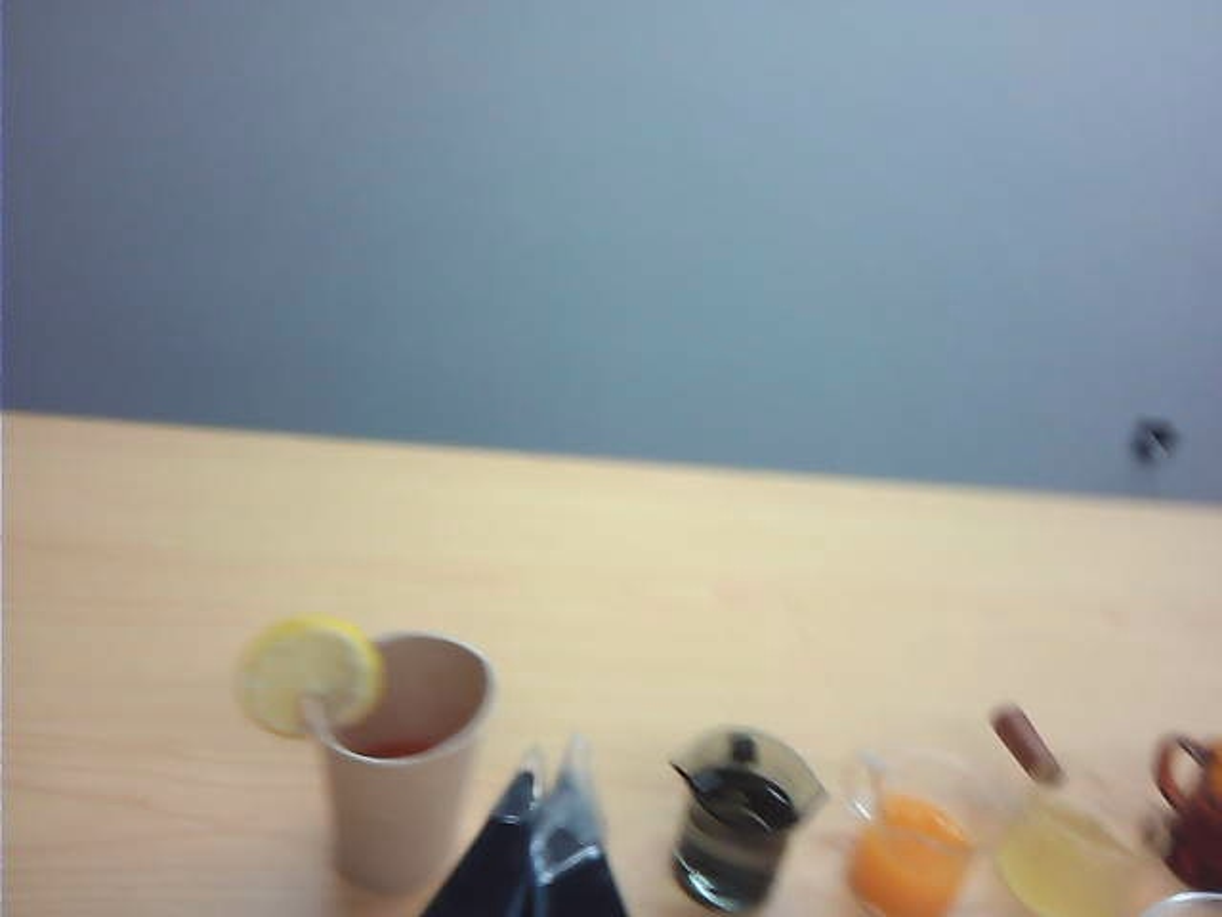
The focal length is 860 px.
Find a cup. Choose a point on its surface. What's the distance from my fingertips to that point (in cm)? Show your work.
Where the fingertips would meet: pixel (542, 808), depth ≈ 9.5 cm
Cup: pixel (396, 768), depth ≈ 32.6 cm
Forward = object depth - fingertip depth = 32.6 - 9.5 = 23.1 cm
Right of the fingertips ≈ -7.7 cm
Down from the fingertips ≈ 7.8 cm
Distance = √(forward² + right² + down²) = √(23.1² + (-7.7)² + 7.8²) = 25.6 cm
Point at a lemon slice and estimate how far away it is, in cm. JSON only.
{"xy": [319, 658], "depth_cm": 34.4}
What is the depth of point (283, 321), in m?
1.764
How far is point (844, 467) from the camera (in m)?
1.982
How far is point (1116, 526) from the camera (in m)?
0.787
